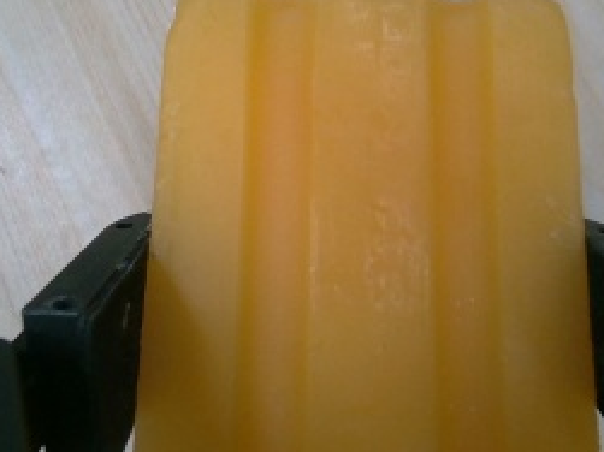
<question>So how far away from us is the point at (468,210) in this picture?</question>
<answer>around 0.082 metres</answer>
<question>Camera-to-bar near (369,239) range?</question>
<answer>around 0.080 metres</answer>
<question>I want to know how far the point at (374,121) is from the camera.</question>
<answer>around 0.083 metres</answer>
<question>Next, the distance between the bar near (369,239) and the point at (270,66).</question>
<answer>around 0.033 metres</answer>
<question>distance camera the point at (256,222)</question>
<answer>around 0.082 metres</answer>
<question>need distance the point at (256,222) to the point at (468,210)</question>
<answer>around 0.033 metres</answer>
